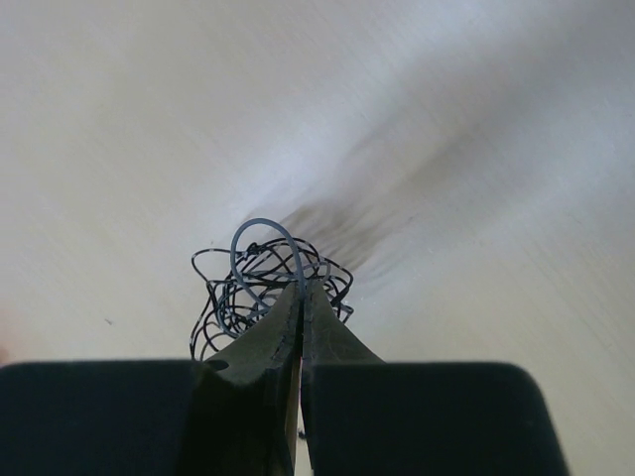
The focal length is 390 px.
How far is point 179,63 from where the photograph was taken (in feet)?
0.66

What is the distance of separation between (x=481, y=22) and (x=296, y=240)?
5.36 inches

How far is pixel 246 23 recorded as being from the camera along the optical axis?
0.19m

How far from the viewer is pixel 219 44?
7.61 inches

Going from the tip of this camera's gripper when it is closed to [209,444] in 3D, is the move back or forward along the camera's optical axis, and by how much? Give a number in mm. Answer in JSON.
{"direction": "back", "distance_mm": 112}

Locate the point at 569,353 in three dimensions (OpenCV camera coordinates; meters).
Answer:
(0.134, 0.060, 0.208)

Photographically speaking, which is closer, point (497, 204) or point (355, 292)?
point (497, 204)

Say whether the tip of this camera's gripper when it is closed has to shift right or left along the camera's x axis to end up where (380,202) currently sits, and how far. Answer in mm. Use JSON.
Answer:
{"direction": "right", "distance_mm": 37}

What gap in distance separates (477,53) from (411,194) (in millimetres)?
69

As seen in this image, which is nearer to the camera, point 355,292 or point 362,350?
point 362,350

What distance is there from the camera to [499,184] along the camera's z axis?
0.18 m

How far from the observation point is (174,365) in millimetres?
34

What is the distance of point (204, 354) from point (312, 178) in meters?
0.15

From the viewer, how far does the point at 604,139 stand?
16.7 cm

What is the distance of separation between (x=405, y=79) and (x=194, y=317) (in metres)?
0.20

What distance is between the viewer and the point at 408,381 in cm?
3.3

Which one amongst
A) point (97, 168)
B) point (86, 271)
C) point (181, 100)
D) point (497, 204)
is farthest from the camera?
point (86, 271)

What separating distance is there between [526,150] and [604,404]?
15.0 cm

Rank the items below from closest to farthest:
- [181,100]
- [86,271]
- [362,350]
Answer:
[362,350], [181,100], [86,271]

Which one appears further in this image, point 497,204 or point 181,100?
point 181,100

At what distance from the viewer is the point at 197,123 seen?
212mm

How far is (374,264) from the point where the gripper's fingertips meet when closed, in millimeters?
77

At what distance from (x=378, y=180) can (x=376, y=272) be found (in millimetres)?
52

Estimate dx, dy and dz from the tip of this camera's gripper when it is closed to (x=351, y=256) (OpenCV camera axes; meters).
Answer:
(0.023, -0.011, 0.070)

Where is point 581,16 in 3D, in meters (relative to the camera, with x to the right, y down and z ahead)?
(0.104, -0.089, 0.153)

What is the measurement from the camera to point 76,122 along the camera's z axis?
0.23m

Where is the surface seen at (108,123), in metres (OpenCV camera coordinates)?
(-0.123, -0.069, 0.226)
